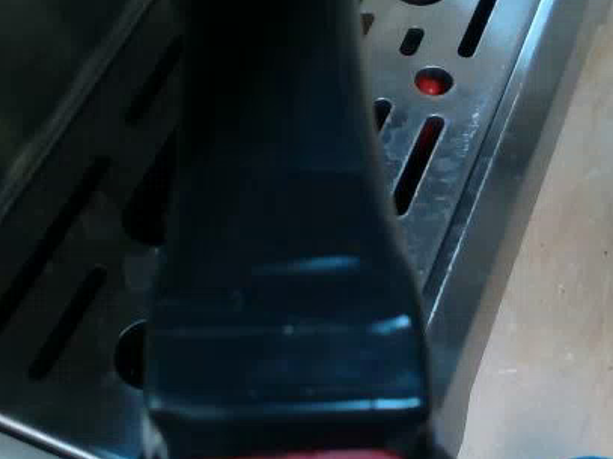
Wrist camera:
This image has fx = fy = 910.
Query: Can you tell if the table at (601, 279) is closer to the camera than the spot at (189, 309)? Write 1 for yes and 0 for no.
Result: 0
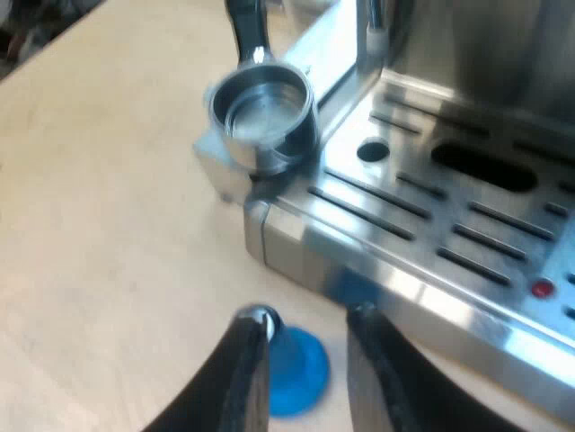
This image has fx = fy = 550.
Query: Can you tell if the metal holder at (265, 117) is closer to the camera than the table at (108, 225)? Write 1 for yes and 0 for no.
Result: 1
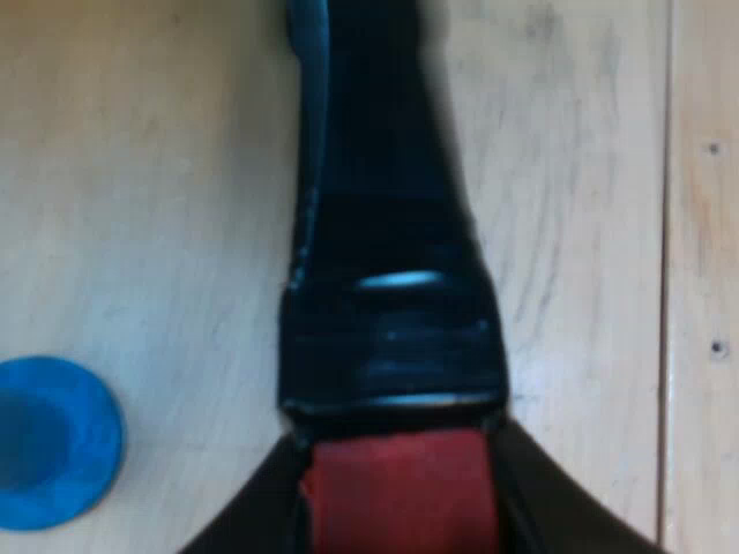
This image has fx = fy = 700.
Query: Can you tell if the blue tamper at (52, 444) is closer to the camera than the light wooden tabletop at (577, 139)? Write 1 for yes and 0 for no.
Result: 1
